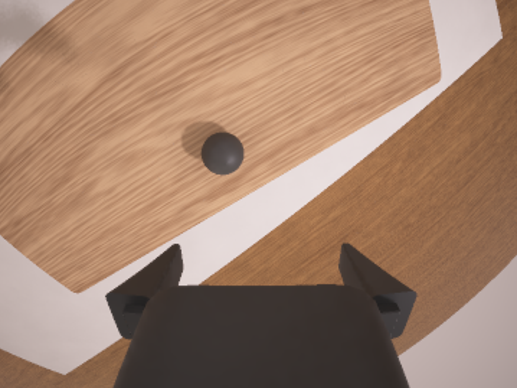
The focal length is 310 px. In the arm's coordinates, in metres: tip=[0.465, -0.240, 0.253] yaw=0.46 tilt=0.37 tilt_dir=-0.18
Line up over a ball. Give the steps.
Ball: pixel (222, 153)
Going straight down, the gripper lands at: (201, 114)
Offset right in the picture ≈ 0.013 m
Offset up in the picture ≈ -0.030 m
Picture right, in the arm's axes = (cos(yaw), sin(yaw)) = (cos(0.46), sin(0.46)) = (0.896, 0.444)
Picture up, in the arm's axes = (-sin(yaw), cos(yaw)) = (-0.444, 0.896)
Move = offset right * picture right + offset up * picture up = 0.013 * (0.896, 0.444) + (-0.030) * (-0.444, 0.896) = (0.025, -0.021) m
Target = tip + move = (0.465, -0.240) + (0.025, -0.021) = (0.490, -0.261) m
Distance to move = sqrt(0.025^2 + (-0.021)^2) = 0.033 m
Lined up already (within 0.02 m)? 0.033 >= 0.02, so no
